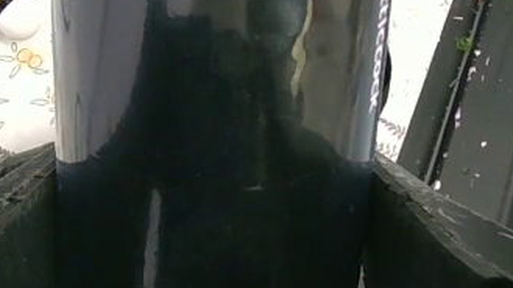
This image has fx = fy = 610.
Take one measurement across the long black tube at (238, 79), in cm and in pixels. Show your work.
Physical span ≈ 6.0 cm
Endpoints: (55, 79), (384, 79)
Span in the image = 384 - 55 = 329 px
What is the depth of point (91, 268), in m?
0.110
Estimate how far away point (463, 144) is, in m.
0.373
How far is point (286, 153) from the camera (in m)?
0.098
